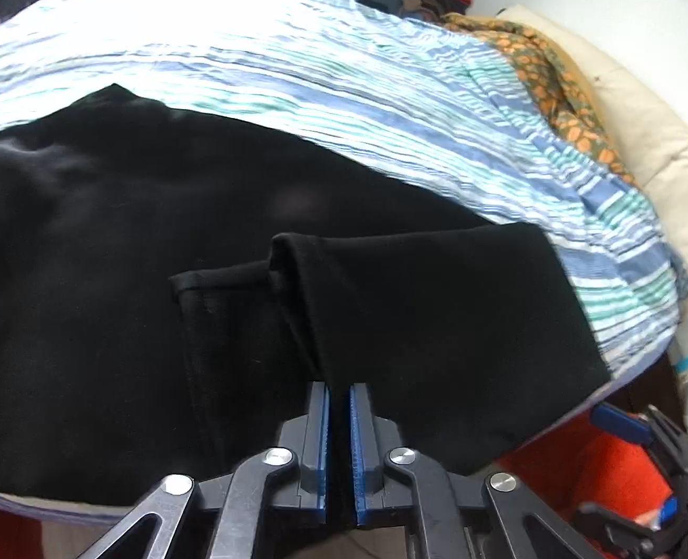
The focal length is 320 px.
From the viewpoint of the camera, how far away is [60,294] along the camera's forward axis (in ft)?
0.441

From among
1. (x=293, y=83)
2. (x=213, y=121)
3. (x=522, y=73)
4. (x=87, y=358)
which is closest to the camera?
(x=87, y=358)

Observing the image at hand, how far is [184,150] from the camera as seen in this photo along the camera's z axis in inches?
9.14

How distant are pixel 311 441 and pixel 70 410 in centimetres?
13.0

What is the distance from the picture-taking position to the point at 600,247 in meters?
0.457

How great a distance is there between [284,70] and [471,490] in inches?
21.02

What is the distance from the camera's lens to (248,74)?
37.7cm

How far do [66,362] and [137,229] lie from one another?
3.72 inches

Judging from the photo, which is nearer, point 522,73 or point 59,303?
point 59,303

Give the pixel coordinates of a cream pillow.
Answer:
[667, 150]

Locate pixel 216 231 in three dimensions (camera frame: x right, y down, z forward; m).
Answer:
(-0.082, -0.032, 0.198)

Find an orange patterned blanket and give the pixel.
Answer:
[551,77]

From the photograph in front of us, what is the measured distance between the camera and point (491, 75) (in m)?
0.804

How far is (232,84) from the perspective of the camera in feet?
1.107

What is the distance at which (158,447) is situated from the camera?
0.119 m

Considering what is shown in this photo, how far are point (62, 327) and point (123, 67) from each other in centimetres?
42.5

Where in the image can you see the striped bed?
(341,87)

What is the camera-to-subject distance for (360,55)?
0.651 meters

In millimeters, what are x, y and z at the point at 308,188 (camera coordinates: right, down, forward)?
(-28, -75, 259)

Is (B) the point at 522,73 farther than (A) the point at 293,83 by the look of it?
Yes
